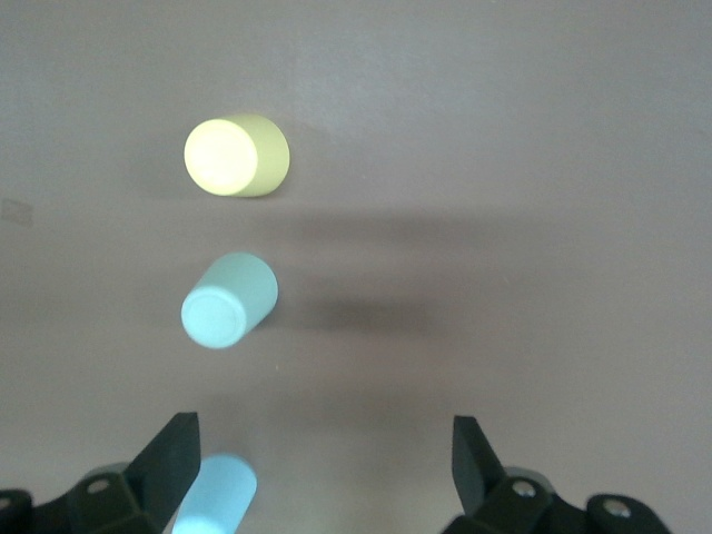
> camera view, up or down, to get the fingers pointed at the yellow cup located at (236, 152)
up
> quick check: the yellow cup located at (236, 152) left or right of the tool tip
left
> If I'm looking through this camera, how far away is the yellow cup located at (236, 152) (cm)? A rough figure will do. Number only.
32
